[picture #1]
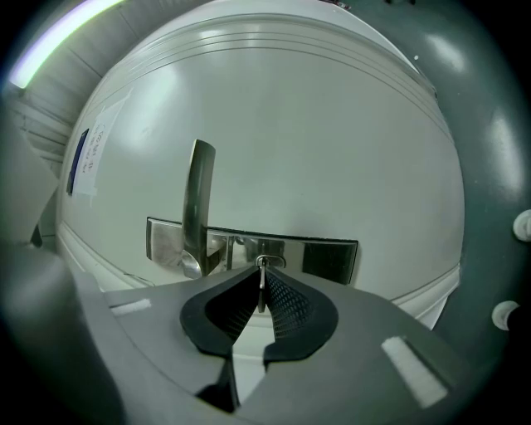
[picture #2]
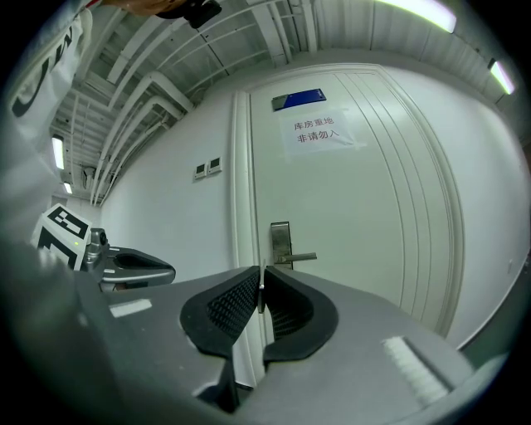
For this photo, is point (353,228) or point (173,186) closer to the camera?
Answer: Looks like point (353,228).
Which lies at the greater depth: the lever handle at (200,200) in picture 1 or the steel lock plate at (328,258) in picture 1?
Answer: The steel lock plate is deeper.
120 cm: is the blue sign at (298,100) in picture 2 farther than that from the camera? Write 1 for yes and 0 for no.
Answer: 0
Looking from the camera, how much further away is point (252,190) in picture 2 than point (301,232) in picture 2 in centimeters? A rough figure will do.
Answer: Point (252,190) in picture 2 sits 9 cm further back.
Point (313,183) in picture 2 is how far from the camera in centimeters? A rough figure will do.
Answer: Maybe 45 cm.
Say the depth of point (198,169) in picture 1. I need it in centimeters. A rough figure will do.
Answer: About 10 cm from the camera.
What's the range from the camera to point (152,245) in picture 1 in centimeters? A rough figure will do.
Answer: About 15 cm from the camera.
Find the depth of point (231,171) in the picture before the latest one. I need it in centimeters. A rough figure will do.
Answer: Looks like 17 cm.
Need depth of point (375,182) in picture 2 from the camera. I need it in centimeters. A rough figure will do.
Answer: It's roughly 37 cm from the lens.
